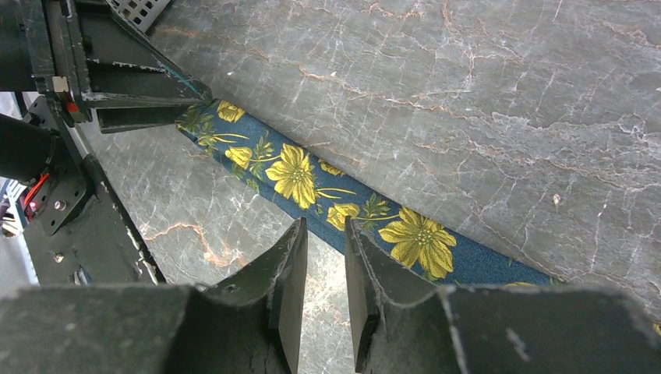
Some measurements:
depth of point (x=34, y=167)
about 353 mm

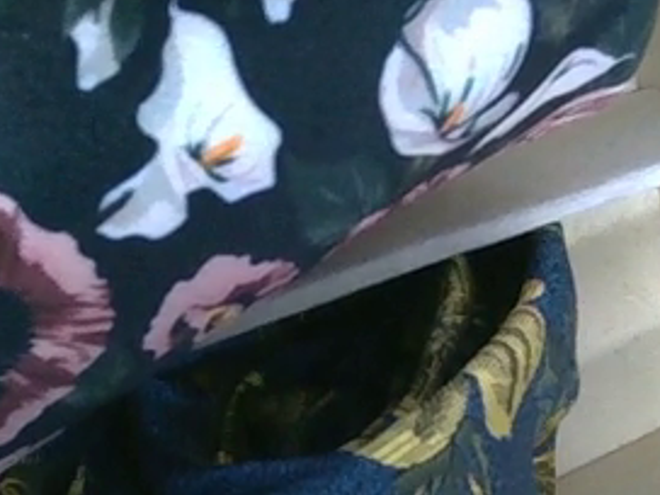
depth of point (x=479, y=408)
about 90 mm

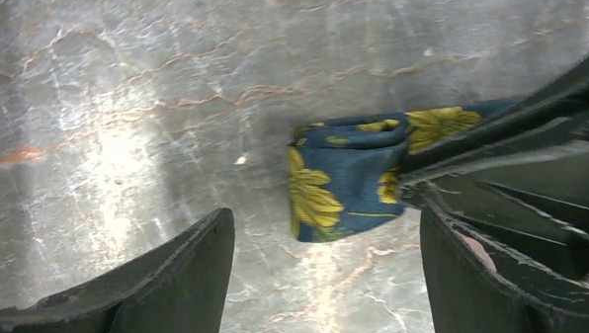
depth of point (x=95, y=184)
about 186 mm

